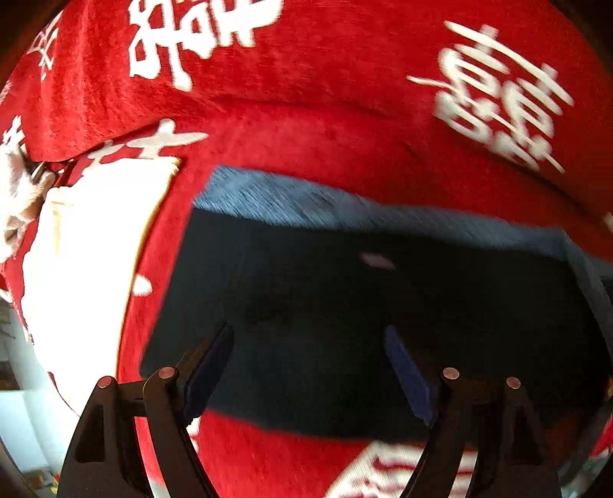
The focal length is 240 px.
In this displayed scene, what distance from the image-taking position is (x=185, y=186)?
203 millimetres

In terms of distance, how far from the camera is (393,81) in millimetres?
158

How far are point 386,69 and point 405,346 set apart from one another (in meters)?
0.22

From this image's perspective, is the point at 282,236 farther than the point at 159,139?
No

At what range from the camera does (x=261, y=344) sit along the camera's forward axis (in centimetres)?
14.3

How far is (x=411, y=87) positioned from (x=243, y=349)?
0.842 ft

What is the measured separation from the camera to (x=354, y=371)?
0.441 ft

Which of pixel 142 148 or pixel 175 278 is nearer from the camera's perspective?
pixel 175 278

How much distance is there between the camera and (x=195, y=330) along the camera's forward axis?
0.15 metres

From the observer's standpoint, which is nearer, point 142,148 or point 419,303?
point 419,303

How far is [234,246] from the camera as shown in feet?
0.55

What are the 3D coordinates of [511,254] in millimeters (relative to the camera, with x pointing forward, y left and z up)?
(148, -176, 6)

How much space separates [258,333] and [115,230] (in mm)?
197

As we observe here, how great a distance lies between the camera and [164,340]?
14.7cm

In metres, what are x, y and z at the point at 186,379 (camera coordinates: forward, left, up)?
(0.067, 0.042, -0.041)

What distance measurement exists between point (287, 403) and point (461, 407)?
0.356 ft

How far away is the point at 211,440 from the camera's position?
0.14 metres

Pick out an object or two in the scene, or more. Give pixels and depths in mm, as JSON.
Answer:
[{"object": "red blanket", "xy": [307, 115], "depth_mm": 226}, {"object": "dark pants", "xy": [364, 307], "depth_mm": 149}]
